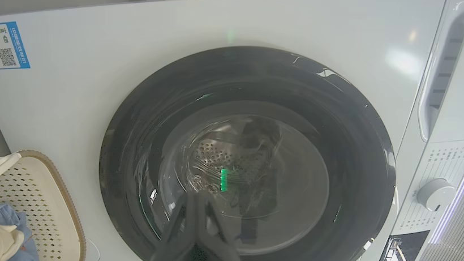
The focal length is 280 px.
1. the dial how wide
roughly 50 millimeters
